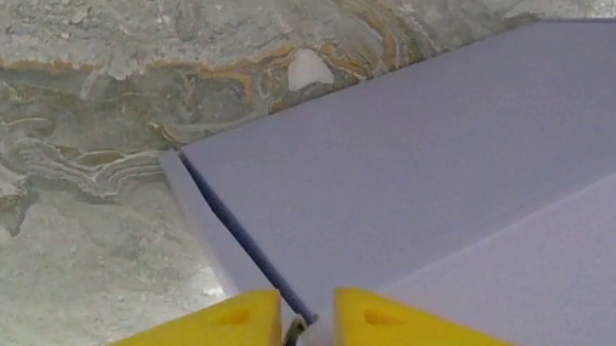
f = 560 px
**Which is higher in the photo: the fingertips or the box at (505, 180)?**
the box at (505, 180)

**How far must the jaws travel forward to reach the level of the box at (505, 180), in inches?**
roughly 1.7 inches

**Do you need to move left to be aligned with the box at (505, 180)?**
no

